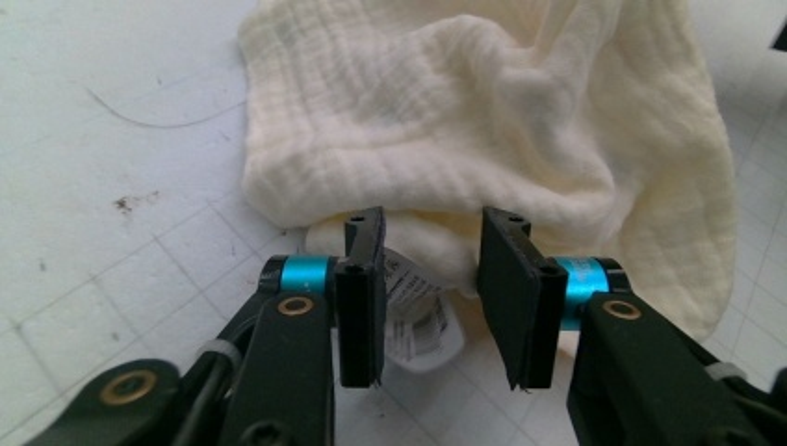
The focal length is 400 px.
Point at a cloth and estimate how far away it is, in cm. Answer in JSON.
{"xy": [483, 119], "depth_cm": 11.4}
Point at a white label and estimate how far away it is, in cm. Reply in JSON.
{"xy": [416, 322], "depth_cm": 11.1}
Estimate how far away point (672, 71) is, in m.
0.098
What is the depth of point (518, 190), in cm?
10.2
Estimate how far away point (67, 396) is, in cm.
10.3
